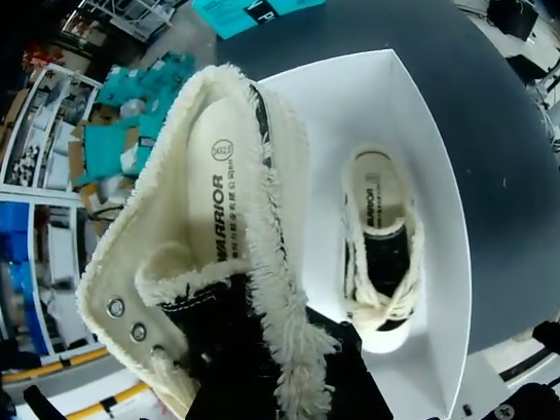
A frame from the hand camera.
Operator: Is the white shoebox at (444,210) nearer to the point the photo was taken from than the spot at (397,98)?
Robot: Yes.
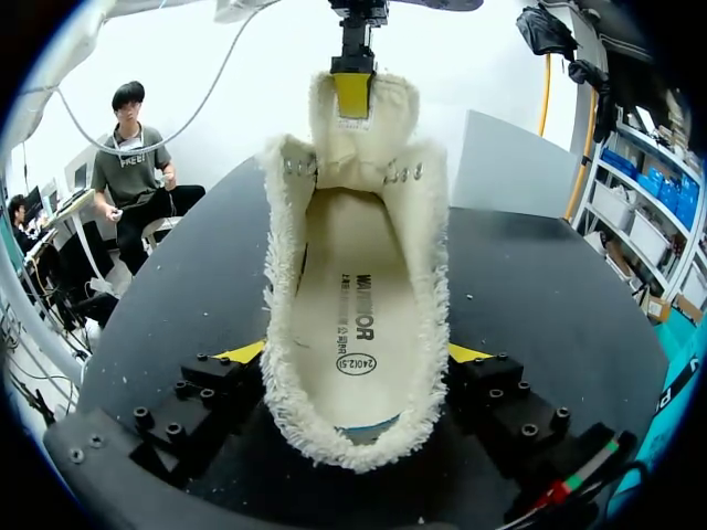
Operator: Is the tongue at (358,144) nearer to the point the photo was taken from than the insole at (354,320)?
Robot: No.
